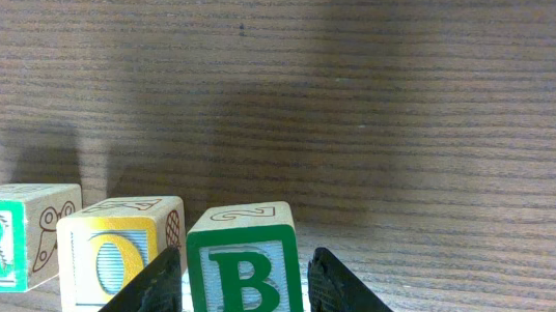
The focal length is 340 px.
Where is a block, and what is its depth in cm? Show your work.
Position in the image: (245, 282)
Edges: (190, 275), (297, 264)
Size in pixels = √((297 − 190)² + (275 − 264)²) = 108 px
Actual size ≈ 2.7 cm
Distance from the camera = focal length × actual size ÷ size in pixels = 340 × 2.7 ÷ 108 = 8.5 cm
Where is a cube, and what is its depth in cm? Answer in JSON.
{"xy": [113, 236], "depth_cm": 9.4}
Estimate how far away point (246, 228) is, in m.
0.086
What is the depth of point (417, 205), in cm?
11.5
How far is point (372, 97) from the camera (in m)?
0.114
